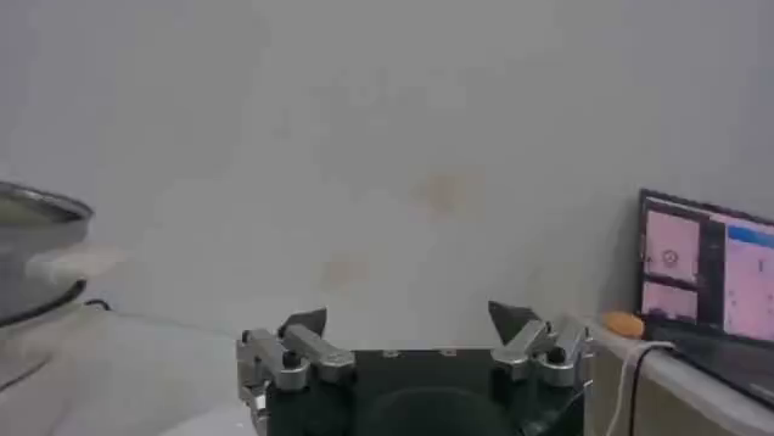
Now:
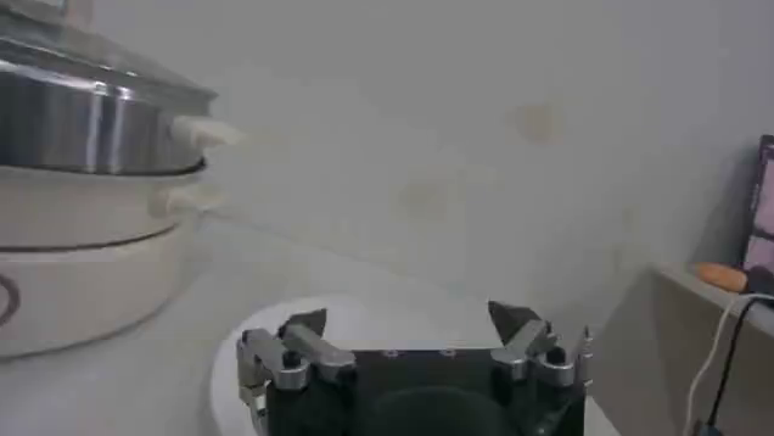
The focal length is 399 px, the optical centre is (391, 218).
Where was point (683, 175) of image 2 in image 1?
[579, 231]
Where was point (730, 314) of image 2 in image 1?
[629, 364]
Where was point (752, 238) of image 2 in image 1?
[646, 283]
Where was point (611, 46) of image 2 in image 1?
[499, 122]
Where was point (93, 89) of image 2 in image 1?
out of view
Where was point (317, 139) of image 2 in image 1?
[227, 227]
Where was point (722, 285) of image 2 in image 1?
[624, 333]
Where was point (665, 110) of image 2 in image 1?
[554, 174]
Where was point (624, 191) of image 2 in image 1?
[530, 251]
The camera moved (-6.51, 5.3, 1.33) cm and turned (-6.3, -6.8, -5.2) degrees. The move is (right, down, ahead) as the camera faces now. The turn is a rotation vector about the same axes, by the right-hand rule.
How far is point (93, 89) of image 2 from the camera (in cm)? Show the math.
Same point in image 1: out of view, so can't triangulate
Depth by eye ≈ 26.0 cm
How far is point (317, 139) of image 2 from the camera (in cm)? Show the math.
Same point in image 1: (227, 227)
Lens distortion: small
Without the rotation = (227, 227) rotated by (6.3, 6.8, 5.2) degrees = (281, 171)
Parallax in x = 281 − 317 = -36 px
Pixels from centre = 281 − 391 = -110 px
Depth = (focal length × move right − pixels from centre × move ahead) / parallax = (399 × (-6.51) − (-110) × 1.33) / (-36) = (-2597.49 − (-146.3)) / (-36) = -2451.19 / (-36) = 68.1 cm
